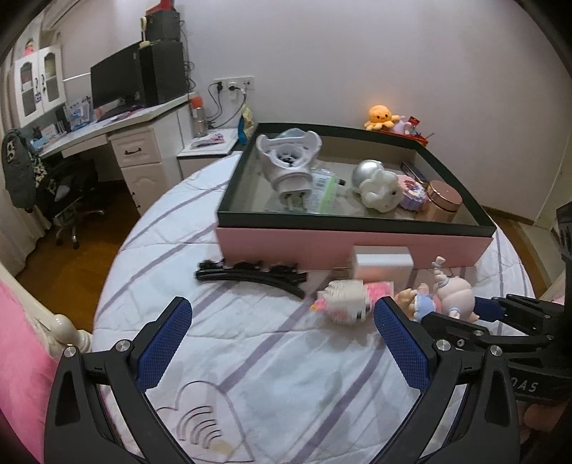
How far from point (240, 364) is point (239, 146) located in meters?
1.200

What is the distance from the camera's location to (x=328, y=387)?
117 millimetres

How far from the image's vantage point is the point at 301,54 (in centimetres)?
93.8

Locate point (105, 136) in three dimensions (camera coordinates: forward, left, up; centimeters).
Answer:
(77.7, 90.0, 50.6)

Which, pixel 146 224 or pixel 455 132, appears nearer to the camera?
pixel 146 224

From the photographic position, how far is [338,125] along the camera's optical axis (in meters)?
1.232

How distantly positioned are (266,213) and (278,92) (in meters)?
1.278

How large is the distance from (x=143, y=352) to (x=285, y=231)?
4.84 inches

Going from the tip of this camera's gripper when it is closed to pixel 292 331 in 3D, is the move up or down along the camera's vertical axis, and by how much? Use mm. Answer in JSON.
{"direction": "down", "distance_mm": 35}

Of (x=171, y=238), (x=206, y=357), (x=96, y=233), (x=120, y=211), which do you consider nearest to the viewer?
(x=206, y=357)

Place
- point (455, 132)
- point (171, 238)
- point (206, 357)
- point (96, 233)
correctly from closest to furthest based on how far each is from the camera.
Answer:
point (206, 357) < point (171, 238) < point (455, 132) < point (96, 233)

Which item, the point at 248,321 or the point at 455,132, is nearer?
the point at 248,321

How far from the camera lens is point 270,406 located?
0.108m

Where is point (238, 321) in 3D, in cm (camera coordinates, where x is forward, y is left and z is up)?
(15.3, 3.1, -6.5)

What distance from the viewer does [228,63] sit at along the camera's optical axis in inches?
39.18

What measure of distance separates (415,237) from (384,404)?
132 millimetres

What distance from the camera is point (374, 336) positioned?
5.62 inches

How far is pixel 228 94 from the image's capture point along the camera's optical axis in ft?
3.692

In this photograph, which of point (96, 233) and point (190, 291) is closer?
point (190, 291)

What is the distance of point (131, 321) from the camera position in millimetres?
142

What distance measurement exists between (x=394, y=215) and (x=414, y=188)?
0.050 m

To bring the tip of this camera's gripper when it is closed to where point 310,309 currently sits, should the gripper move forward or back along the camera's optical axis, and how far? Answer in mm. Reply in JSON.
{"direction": "forward", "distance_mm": 31}

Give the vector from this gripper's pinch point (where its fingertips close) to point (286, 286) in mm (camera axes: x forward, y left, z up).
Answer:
(40, -5, -6)

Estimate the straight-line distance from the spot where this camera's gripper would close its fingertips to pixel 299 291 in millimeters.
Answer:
41

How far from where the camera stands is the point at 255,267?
0.181 m

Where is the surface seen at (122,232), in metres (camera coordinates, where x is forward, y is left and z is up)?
(1.235, 1.089, 0.014)

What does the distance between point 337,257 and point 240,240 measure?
0.080m
